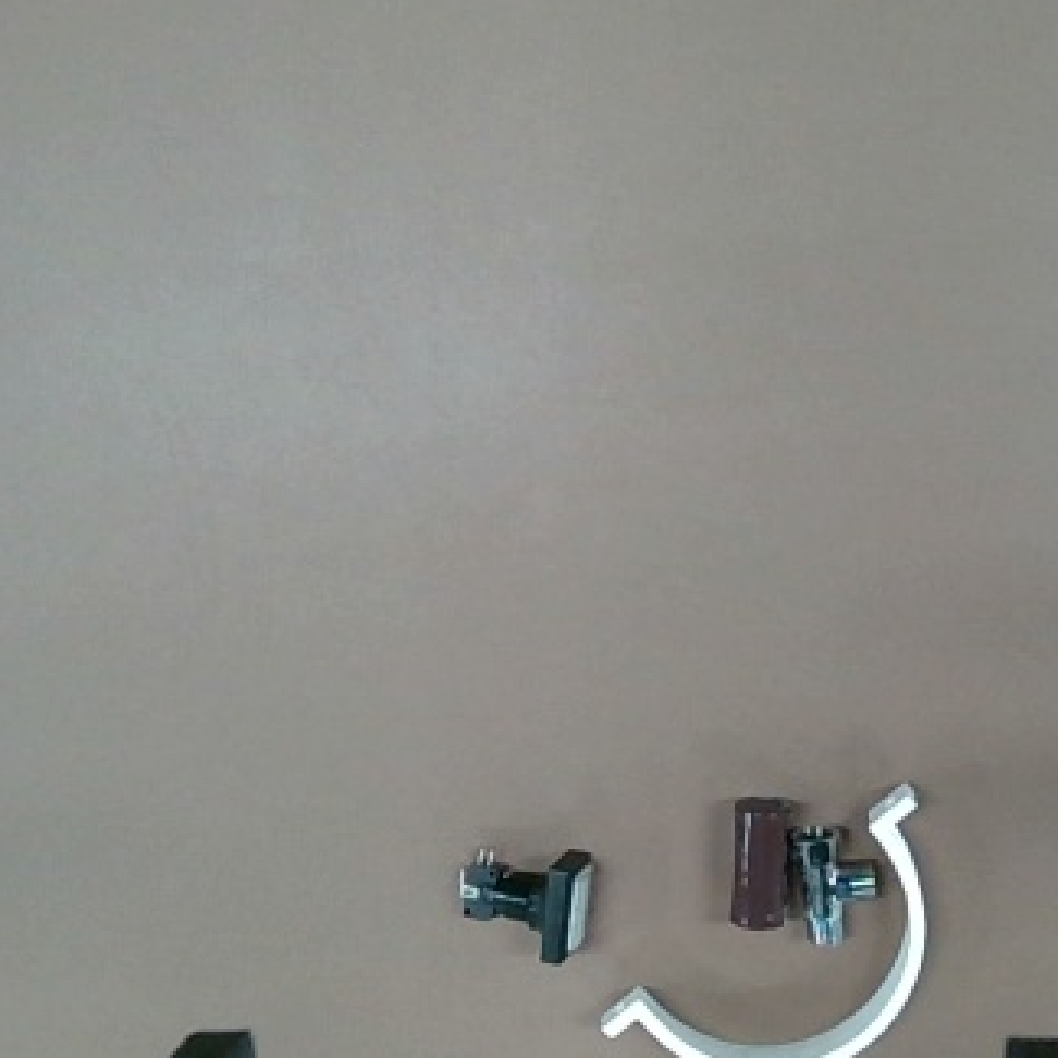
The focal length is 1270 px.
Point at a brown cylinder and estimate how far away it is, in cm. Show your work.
Pixel: (759, 814)
Edge pixels: (759, 929), (764, 799)
Apparent span = sqrt((764 - 759)**2 + (929 - 799)**2) = 130 px
Actual span ~ 6.5 cm
Distance = focal length * actual span / apparent span = 1270 * 6.5 / 130 = 63.5 cm
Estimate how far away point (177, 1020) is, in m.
0.677
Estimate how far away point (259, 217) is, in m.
0.612
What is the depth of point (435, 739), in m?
0.649
